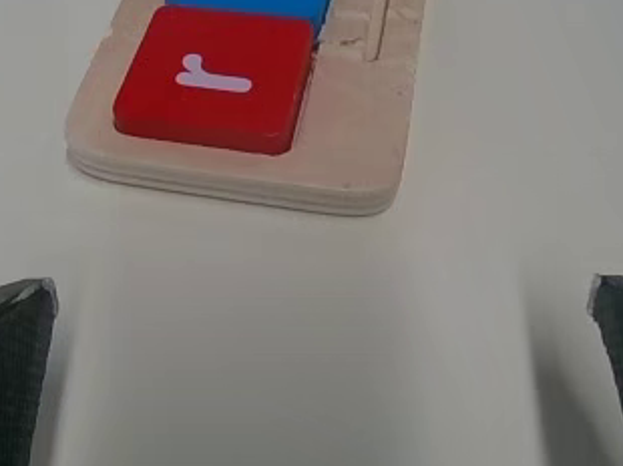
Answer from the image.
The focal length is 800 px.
Input: From where this photo was taken, how far away is the point at x=410, y=240?
Output: 0.145 m
Input: How far is the point at x=318, y=27 from me, looking through this camera?
Output: 0.154 m
Input: Estimate the camera's range to the point at x=417, y=183.
Output: 0.152 m
Input: Who's farther from the camera here, the point at x=340, y=33 or the point at x=214, y=360?
Output: the point at x=340, y=33
Input: Of the point at x=298, y=430 and the point at x=37, y=139, which is a longer way from the camera?
Output: the point at x=37, y=139
